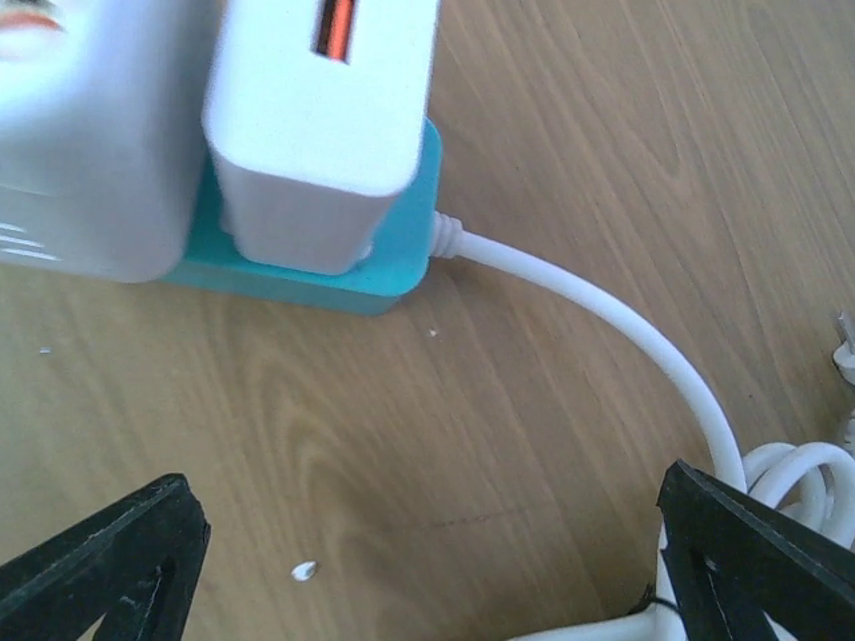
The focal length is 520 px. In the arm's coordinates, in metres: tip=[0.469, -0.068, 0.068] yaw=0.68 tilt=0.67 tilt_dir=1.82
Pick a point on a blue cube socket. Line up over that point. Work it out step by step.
Blue cube socket: pixel (393, 270)
Where the gripper would land: (371, 465)
Error right in the image ≈ -0.002 m
Error up in the image ≈ 0.049 m
Image right, in the arm's axes = (cos(yaw), sin(yaw)) = (cos(0.68), sin(0.68)) = (0.778, 0.629)
Image up, in the arm's axes = (-sin(yaw), cos(yaw)) = (-0.629, 0.778)
Move = error right × image right + error up × image up = -0.002 × (0.778, 0.629) + 0.049 × (-0.629, 0.778) = (-0.032, 0.037) m
Goal = tip + move = (0.469, -0.068) + (-0.032, 0.037) = (0.437, -0.031) m
Distance to move = √((-0.032)² + 0.037²) = 0.049 m
Lined up before moving (within 0.02 m)? 0.049 ≥ 0.02, so no
